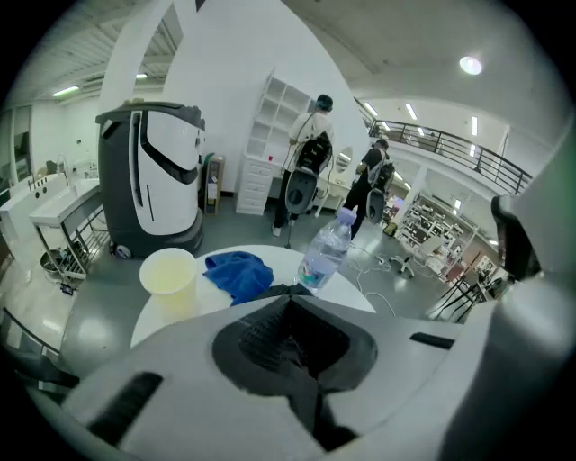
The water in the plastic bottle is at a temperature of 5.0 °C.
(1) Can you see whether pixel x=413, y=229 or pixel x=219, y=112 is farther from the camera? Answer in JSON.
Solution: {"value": "pixel x=413, y=229"}
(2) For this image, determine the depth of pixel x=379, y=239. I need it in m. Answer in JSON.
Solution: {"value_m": 2.94}
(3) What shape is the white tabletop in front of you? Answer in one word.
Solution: Round
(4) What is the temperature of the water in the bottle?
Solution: 5.0 °C
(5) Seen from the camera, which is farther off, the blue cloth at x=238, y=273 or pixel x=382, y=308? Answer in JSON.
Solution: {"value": "pixel x=382, y=308"}
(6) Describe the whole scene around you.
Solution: You are in a large, bright indoor space with white walls, a grey floor and an upper level with a dark railing. In front of your gripper is a white table holding a cup, a cloth and a bottle. Behind it are a big white and black machine, white shelving with drawers, and two people wearing gear on their backs.
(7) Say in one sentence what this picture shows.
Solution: A gripper is facing a small white table with a pale yellow cup, a blue cloth and a clear plastic bottle on it, in a large room where two people stand in the background.
